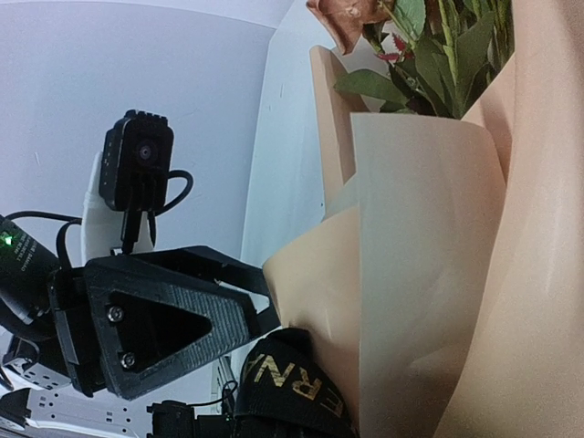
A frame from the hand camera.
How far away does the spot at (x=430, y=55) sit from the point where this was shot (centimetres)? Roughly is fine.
11 centimetres
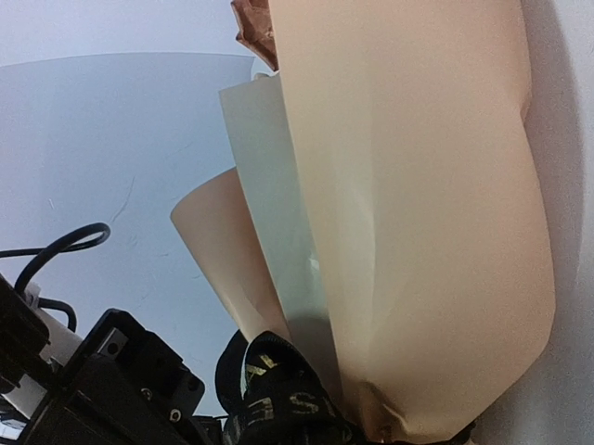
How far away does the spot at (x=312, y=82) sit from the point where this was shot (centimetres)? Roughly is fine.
7 centimetres
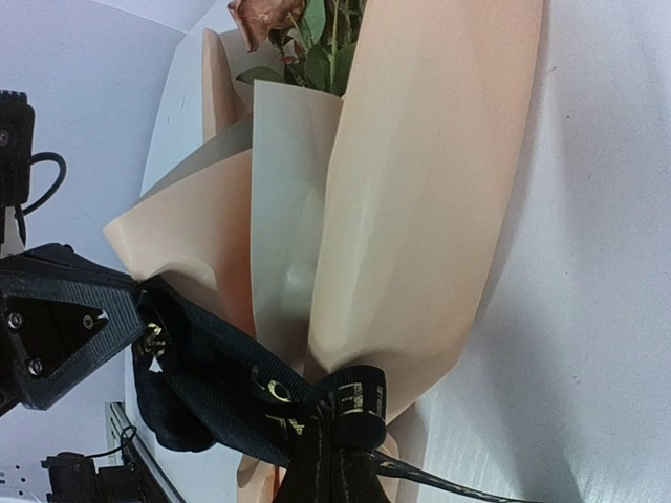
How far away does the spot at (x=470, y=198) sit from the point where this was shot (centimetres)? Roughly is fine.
9 centimetres
